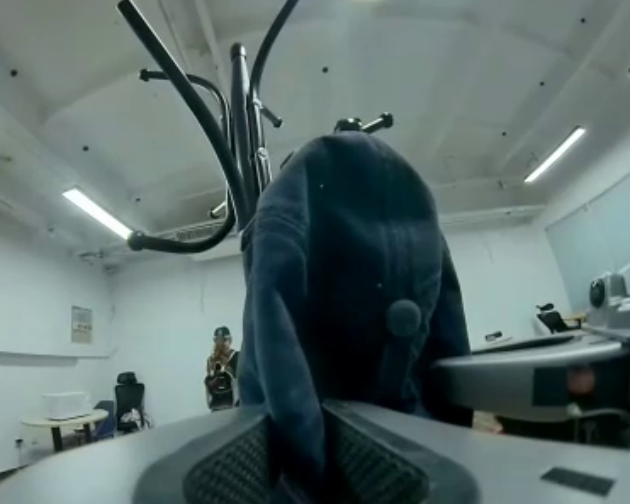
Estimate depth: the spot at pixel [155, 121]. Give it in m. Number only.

2.13

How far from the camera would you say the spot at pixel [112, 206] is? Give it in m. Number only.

2.93

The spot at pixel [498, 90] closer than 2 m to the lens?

No

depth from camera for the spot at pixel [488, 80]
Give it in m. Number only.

2.51

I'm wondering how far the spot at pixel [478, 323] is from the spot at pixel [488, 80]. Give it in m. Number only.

3.32

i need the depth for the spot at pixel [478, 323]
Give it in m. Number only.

3.52

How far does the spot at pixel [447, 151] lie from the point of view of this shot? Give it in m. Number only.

3.67

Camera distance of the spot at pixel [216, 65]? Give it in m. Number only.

1.74

